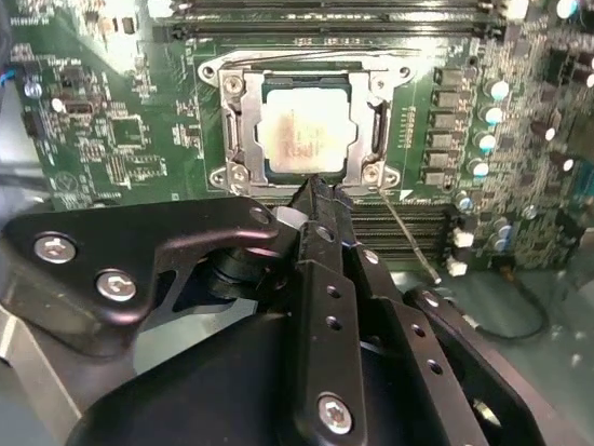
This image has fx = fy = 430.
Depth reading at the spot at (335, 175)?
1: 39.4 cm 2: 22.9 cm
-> 2
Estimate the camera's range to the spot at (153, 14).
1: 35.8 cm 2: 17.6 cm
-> 2
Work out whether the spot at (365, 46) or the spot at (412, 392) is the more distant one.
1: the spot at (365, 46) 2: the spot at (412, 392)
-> 1
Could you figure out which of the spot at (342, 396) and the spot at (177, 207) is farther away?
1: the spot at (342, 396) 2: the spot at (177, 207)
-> 2
